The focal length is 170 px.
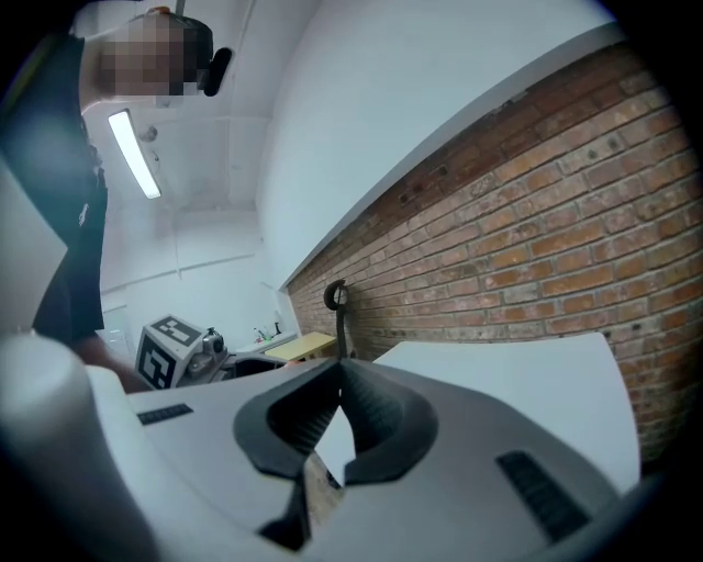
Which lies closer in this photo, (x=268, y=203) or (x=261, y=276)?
(x=268, y=203)

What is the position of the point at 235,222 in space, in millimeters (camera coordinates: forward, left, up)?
(2231, 1823, 883)

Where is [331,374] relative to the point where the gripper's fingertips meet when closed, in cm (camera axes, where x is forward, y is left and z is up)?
(-1.1, 0.6, -0.7)

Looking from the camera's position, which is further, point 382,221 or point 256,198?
point 256,198

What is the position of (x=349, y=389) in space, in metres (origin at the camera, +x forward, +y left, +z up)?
(0.094, 0.001, -0.070)

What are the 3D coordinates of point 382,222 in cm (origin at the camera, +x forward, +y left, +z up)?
(73.6, -14.3, 25.9)

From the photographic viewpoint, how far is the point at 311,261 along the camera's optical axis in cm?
144.9

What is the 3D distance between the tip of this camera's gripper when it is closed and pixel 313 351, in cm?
123.9

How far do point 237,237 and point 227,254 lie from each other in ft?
1.000

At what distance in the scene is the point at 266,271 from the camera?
231.9cm

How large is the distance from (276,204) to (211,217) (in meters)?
1.512

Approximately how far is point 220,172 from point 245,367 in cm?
255.3

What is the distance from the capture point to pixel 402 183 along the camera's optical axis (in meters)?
0.604

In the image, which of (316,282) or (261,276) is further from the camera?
(261,276)

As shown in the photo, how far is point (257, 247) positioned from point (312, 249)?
5.761 ft

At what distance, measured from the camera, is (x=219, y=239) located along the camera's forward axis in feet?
6.697

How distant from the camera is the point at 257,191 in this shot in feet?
7.021

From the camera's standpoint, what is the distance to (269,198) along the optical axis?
167.3cm

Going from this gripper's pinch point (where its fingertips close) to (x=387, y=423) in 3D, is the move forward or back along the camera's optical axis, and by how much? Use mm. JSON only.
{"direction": "back", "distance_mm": 42}

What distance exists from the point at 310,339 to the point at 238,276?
1.484 m

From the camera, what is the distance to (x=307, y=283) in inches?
64.66

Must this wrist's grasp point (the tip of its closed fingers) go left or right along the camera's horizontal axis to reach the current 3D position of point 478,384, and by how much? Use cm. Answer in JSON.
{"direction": "right", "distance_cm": 32.9}

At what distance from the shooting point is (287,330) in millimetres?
2206

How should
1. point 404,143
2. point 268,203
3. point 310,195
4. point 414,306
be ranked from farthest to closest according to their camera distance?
point 268,203 > point 310,195 > point 414,306 > point 404,143

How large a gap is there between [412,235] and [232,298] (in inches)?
92.28

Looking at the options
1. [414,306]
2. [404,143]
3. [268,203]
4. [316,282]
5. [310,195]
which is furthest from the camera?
[268,203]

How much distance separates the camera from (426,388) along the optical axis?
6.5cm
